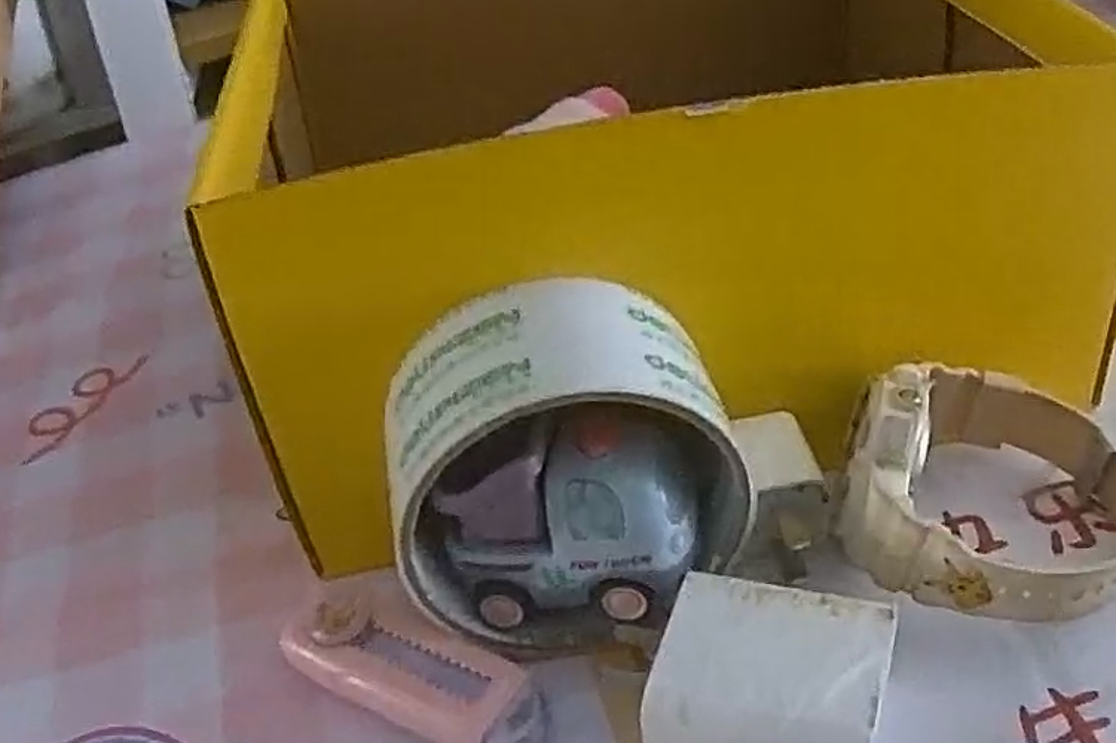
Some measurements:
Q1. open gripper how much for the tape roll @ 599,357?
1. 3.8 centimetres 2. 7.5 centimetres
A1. 2

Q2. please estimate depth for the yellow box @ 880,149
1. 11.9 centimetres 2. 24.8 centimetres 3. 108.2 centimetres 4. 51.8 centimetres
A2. 2

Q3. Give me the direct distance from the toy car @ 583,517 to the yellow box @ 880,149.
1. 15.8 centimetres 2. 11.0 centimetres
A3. 2

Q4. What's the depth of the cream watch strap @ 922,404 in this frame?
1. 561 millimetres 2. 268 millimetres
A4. 2

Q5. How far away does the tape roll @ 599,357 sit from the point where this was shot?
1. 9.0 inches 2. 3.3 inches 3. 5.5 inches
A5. 1

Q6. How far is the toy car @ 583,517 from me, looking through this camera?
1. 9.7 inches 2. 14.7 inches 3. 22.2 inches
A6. 1

